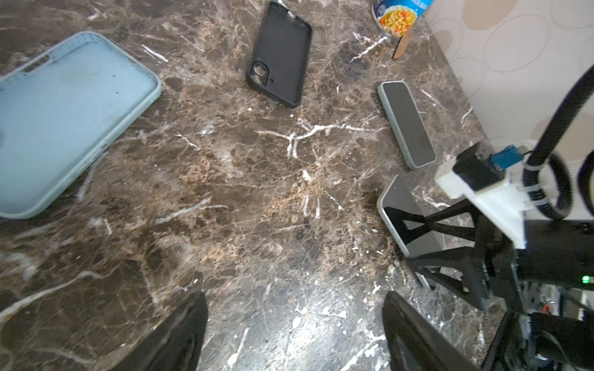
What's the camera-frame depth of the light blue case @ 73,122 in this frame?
About 17.0 centimeters
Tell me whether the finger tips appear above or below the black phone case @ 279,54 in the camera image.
Below
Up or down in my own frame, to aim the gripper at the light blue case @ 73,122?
Up
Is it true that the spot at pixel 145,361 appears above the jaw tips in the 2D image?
No
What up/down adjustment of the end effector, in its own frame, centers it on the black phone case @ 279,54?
11.0 centimeters up
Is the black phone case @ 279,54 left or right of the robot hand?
Left
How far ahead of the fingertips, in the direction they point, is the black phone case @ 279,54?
About 26.5 centimeters
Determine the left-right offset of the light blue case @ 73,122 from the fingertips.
17.8 centimeters to the left
